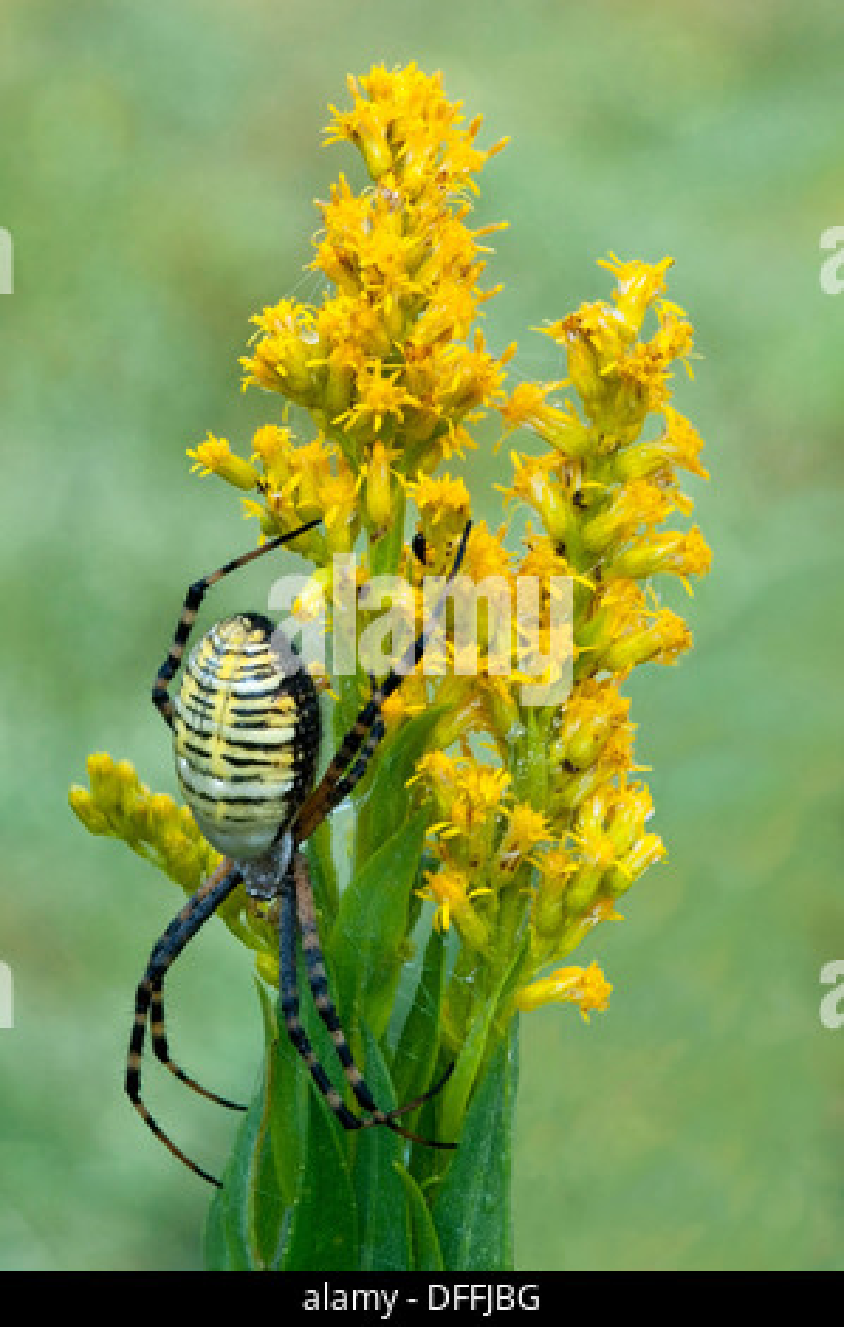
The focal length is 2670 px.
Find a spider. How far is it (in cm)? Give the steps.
Pixel: (261, 823)
Opposite edges: (215, 1184), (261, 546)
Size in pixels = √((261 - 215)² + (1184 - 546)²) = 640 px
Physical size ≈ 4.3 cm
Depth = focal length × physical size / size in pixels = 2670 × 4.3 / 640 = 17.9 cm
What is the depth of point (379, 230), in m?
0.176
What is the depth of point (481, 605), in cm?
17.7
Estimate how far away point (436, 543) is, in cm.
17.8
